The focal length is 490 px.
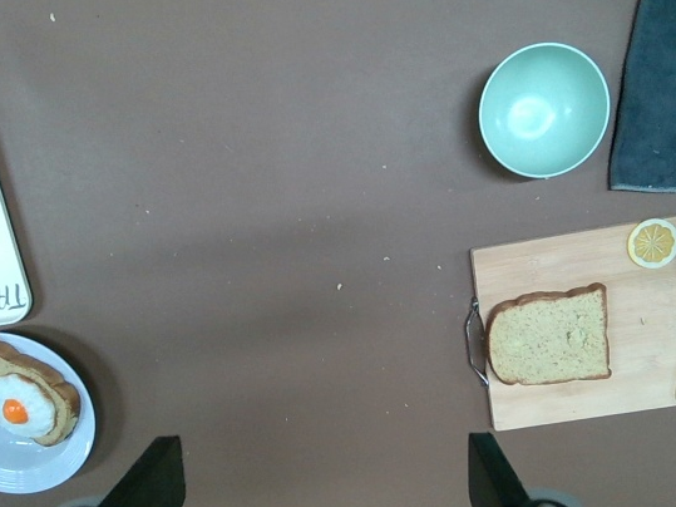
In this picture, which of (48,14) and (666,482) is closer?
(48,14)

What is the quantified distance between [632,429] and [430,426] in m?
0.26

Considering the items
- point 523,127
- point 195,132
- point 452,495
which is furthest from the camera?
point 452,495

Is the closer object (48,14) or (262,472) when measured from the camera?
(48,14)

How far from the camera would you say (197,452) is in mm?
647

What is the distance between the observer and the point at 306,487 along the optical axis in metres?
0.65

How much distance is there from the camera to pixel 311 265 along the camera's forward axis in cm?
58.9

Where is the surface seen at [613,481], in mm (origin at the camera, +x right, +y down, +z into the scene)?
(363, 300, 610)

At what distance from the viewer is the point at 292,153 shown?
567 mm

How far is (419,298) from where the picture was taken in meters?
0.59

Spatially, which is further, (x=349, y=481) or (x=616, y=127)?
(x=349, y=481)

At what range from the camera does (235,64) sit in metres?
0.55

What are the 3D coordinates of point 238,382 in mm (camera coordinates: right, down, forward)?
(-127, 165, 624)

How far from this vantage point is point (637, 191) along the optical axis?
0.55 metres

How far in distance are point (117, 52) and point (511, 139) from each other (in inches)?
17.84

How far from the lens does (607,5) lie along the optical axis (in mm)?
514

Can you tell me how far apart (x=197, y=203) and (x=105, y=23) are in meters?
0.22

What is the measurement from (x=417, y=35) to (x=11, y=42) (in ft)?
1.50

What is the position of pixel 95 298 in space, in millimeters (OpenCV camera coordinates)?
(-303, 56, 617)

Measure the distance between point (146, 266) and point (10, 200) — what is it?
0.18m

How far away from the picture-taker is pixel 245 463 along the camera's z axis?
64.5 centimetres

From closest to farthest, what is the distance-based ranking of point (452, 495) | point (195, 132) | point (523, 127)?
point (523, 127), point (195, 132), point (452, 495)

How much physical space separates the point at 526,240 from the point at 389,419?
284 millimetres
